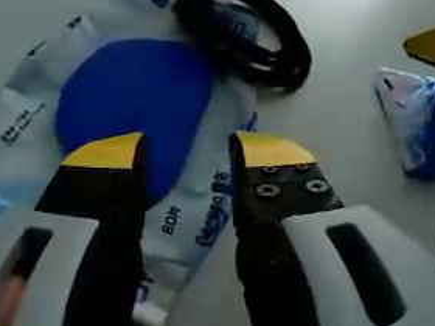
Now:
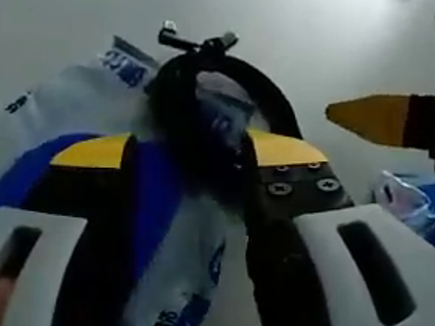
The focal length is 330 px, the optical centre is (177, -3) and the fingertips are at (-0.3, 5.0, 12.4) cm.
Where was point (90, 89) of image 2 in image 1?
[129, 10]
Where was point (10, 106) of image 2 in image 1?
[69, 24]
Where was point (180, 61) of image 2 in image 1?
out of view
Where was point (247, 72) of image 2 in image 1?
out of view
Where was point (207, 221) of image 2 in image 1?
[238, 100]
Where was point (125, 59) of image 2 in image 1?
out of view
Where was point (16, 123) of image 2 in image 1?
[75, 37]
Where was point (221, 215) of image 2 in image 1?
[249, 92]
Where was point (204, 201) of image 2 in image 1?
[233, 83]
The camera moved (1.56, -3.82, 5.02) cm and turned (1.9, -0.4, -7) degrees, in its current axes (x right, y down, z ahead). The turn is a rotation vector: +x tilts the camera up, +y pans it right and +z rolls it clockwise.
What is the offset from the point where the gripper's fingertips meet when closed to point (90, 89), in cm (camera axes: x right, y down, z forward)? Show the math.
Same point in image 1: (129, 10)
Lens distortion: small
Without the rotation = (129, 10) rotated by (-1.9, 0.4, 7) degrees = (129, 15)
Shift in y = 15 - 89 = -74 px
Pixels from centre = 15 - (-3) = 18 px
Depth = (focal length × move down - pixels from centre × move ahead) / shift = (330 × (-3.82) - 18 × 5.02) / (-74) = (-1260.6 - 90.36) / (-74) = -1350.96 / (-74) = 18.3 cm
Right of the camera ≈ -5.0 cm
Down from the camera ≈ 5.3 cm
Offset = (right, down, depth) - fingertips = (-5.0, 5.3, 18.3) - (-0.3, 5.0, 12.4) = (-4.7, 0.3, 5.9) cm
Would the fingertips close on that exact spot? no
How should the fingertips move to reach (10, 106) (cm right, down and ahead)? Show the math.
Same point in image 1: (69, 24)
Lens distortion: too large to triangulate
Depth by eye ≈ 14.0 cm
Right of the camera ≈ -8.2 cm
Down from the camera ≈ 5.3 cm
Offset = (right, down, depth) - fingertips = (-8.2, 5.3, 14.0) - (-0.3, 5.0, 12.4) = (-7.9, 0.3, 1.6) cm
Would the fingertips close on that exact spot? no
